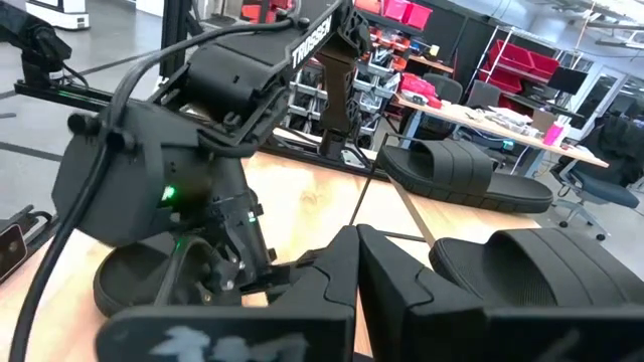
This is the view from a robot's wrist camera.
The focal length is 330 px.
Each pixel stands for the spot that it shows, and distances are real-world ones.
Measure the straight-line distance from point [299, 100] to point [203, 153]. Tell me briefly.
Answer:
Around 1932 millimetres, point to point.
What distance is point [203, 153] from the camera at? Tell me briefly.
Answer:
Depth: 220 millimetres.
Please tell me whether point [581, 224] or point [559, 283] is farther from the camera. Answer in a sentence.
Answer:
Point [581, 224] is deeper.
Which of these is closer to the viewer: point [299, 100] or point [498, 217]? Answer in a sentence.
Answer:
That would be point [498, 217].
Which of the two, point [134, 247] or point [521, 138], is further from the camera? Answer in a sentence.
Answer:
Point [521, 138] lies farther out.
I need the actual distance from point [559, 283] to point [498, 217], not the on-screen one. Answer in a sentence.
Answer:
They're about 195 millimetres apart.
